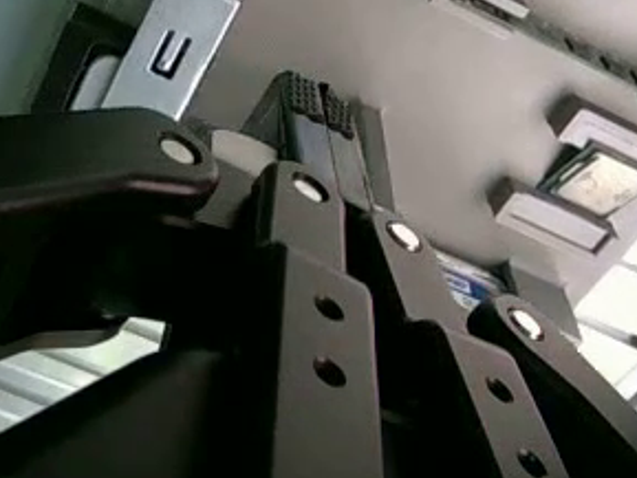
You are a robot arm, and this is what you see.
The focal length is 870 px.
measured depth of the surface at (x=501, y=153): 398 mm
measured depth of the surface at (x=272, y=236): 110 mm
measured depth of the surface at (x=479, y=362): 102 mm
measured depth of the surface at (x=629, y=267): 449 mm
